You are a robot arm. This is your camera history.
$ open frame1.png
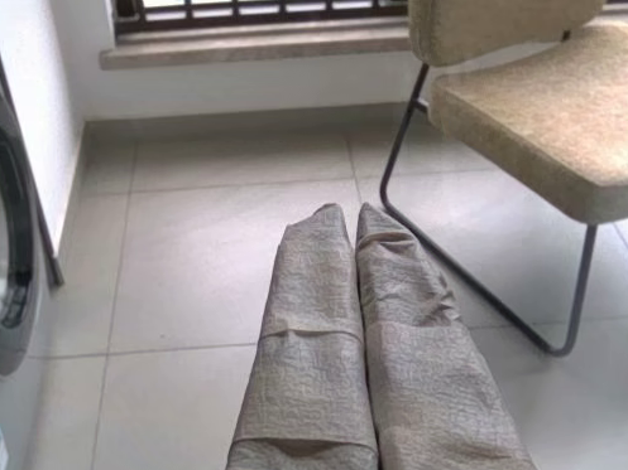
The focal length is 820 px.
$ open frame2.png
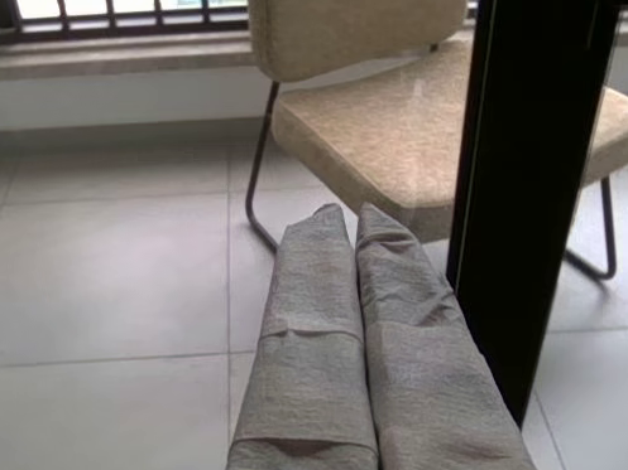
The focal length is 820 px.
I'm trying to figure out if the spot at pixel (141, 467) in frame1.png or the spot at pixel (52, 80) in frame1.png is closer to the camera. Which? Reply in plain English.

The spot at pixel (141, 467) in frame1.png is closer.

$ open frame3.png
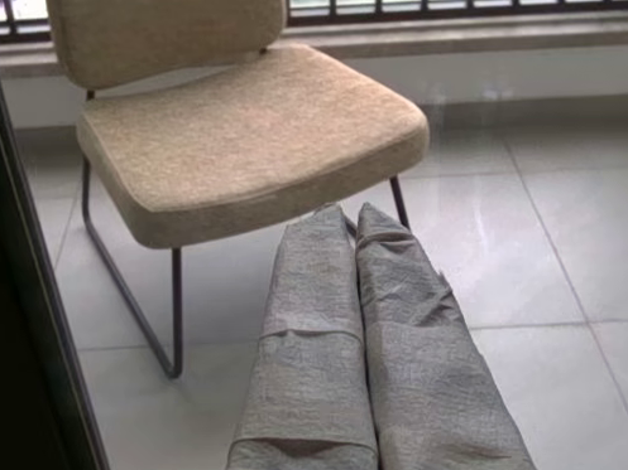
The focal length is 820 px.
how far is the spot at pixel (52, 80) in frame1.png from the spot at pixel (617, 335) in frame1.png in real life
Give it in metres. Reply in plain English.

roughly 1.5 metres

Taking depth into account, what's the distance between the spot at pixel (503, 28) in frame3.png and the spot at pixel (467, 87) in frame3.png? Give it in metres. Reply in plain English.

I'd say 0.2 metres.

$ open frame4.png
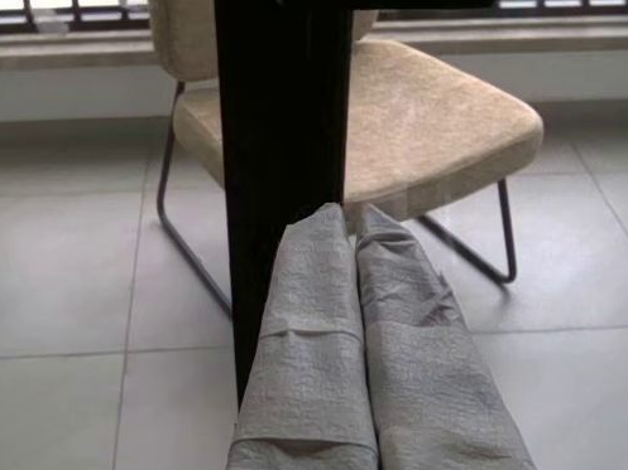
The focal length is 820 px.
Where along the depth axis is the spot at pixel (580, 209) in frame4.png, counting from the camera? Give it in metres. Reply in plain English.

Roughly 2.2 metres from the viewpoint.

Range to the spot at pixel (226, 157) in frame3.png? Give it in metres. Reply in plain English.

Its depth is about 1.6 metres.

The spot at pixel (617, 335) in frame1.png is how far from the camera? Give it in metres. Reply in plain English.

Roughly 1.8 metres.

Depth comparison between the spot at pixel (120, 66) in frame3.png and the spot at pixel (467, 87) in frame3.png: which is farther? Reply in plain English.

The spot at pixel (467, 87) in frame3.png is deeper.

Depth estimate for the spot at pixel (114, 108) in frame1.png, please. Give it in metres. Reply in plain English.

2.4 metres.

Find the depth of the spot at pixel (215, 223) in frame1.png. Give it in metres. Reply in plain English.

The depth is 2.1 metres.

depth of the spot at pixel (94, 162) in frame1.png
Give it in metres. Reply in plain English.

2.3 metres.

